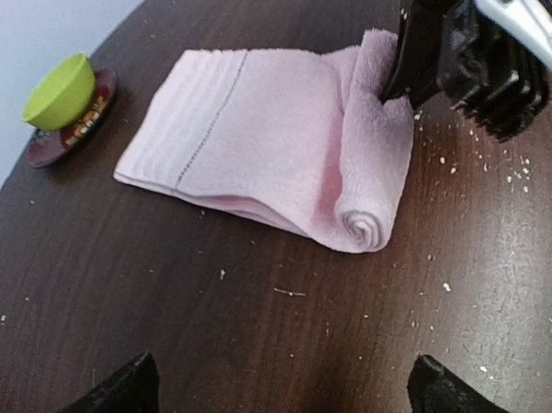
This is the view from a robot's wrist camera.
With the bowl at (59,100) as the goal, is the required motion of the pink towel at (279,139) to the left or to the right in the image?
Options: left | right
left
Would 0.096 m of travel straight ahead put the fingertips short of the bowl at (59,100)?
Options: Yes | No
Yes
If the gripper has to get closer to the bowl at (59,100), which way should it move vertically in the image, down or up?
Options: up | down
up
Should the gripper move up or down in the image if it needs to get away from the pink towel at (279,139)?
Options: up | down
down
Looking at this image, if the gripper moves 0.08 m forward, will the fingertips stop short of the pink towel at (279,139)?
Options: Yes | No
Yes
